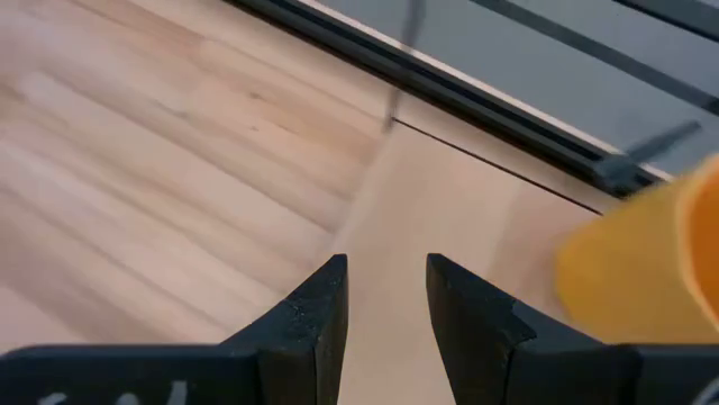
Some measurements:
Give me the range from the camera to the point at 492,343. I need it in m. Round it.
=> 0.07 metres or so.
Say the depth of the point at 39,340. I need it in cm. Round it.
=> I'd estimate 24 centimetres.
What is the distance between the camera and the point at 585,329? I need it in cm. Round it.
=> The point at 585,329 sits about 20 centimetres away.
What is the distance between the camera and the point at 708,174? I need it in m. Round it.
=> About 0.14 metres from the camera.
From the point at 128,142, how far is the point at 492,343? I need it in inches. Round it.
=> It's about 12 inches.
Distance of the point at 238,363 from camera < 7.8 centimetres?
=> Yes.
